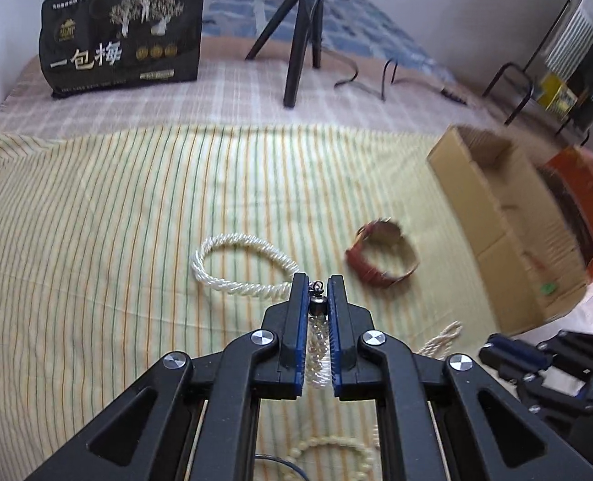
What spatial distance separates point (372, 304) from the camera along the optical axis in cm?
22.2

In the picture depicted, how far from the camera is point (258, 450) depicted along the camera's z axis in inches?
5.98

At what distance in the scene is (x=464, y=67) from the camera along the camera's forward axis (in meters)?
1.488

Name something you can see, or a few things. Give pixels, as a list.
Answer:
- thick twisted pearl necklace (241, 263)

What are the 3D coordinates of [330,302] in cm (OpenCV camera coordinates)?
(1.2, 2.3, 10.2)

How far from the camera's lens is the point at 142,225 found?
0.684 ft

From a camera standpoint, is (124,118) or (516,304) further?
(124,118)

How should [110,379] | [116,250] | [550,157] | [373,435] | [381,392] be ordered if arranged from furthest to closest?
[550,157] > [116,250] > [373,435] > [110,379] > [381,392]

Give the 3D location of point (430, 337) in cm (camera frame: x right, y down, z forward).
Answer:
(11.5, 8.8, 21.7)

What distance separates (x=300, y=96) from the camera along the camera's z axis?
1.130 feet

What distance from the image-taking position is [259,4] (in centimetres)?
58.3

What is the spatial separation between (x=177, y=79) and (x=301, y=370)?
0.372 metres

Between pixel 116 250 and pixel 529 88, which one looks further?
pixel 529 88

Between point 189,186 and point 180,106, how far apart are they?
123 mm

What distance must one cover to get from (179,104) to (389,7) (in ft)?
5.190

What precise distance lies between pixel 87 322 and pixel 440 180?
0.388 meters

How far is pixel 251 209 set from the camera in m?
0.240

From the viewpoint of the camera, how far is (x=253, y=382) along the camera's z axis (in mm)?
67
